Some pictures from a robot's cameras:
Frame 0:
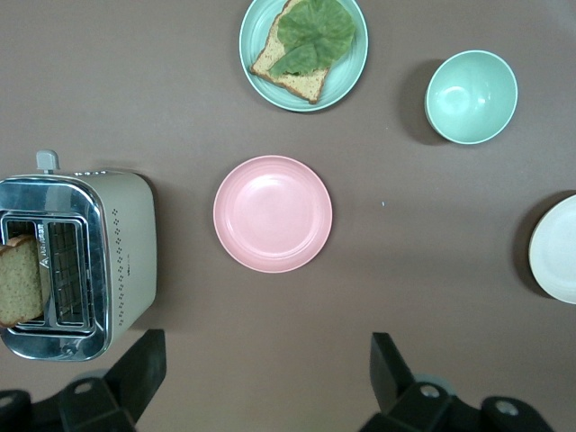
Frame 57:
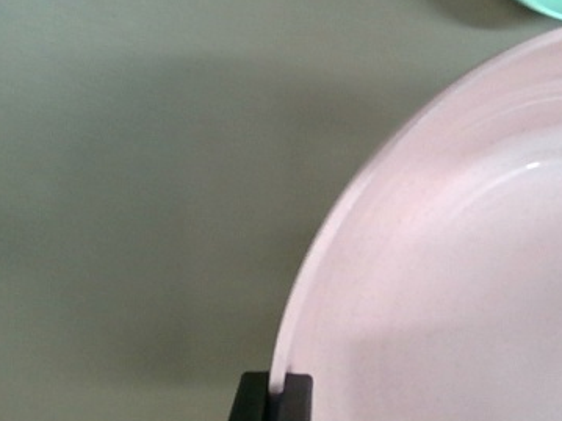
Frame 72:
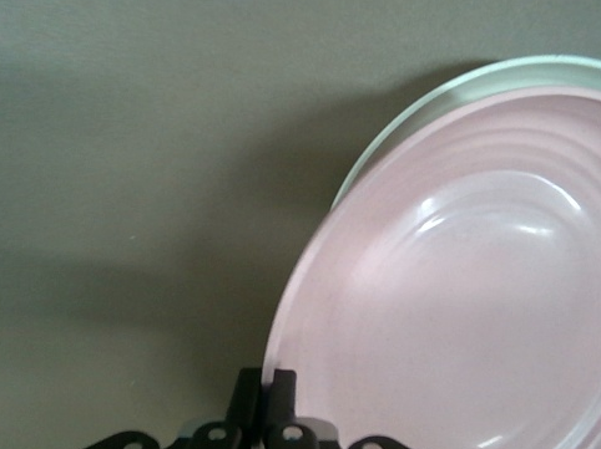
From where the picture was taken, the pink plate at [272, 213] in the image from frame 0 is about 603 mm away.
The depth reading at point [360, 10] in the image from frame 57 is 350 mm.
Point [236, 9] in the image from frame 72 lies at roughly 203 mm from the camera.
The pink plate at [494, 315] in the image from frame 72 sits 199 mm from the camera.
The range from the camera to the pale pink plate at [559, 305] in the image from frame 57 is 189 mm.
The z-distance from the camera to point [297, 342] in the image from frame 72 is 173 mm.
